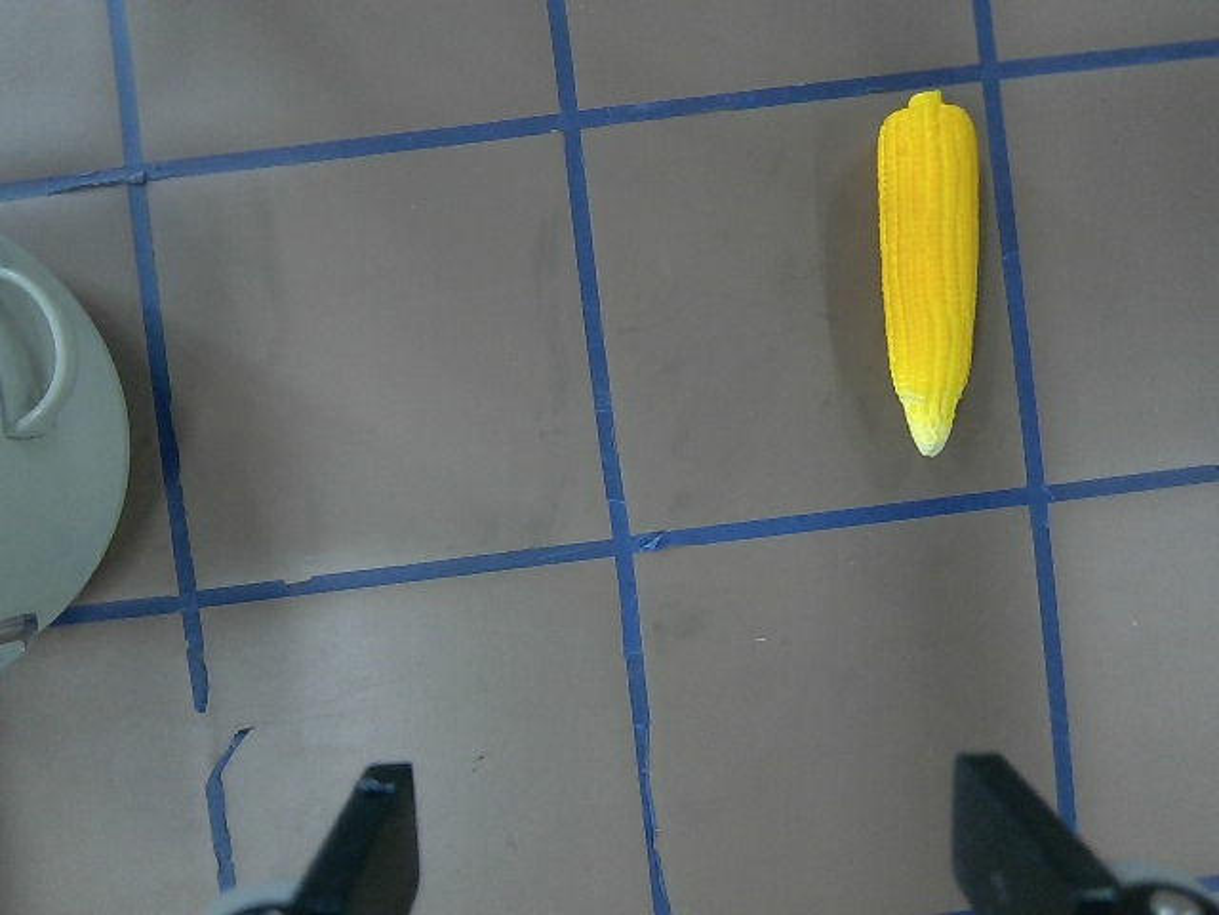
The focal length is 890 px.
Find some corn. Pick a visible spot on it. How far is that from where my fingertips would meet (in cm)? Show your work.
Where the fingertips would meet: at (679, 779), depth ≈ 16.0 cm
Corn: at (928, 143), depth ≈ 44.7 cm
Forward = object depth - fingertip depth = 44.7 - 16.0 = 28.7 cm
Right of the fingertips ≈ 14.8 cm
Down from the fingertips ≈ -21.8 cm
Distance = √(forward² + right² + down²) = √(28.7² + 14.8² + (-21.8)²) = 39.0 cm
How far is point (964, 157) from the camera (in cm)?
44.9
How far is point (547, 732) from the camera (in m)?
0.499
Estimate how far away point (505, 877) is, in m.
0.501
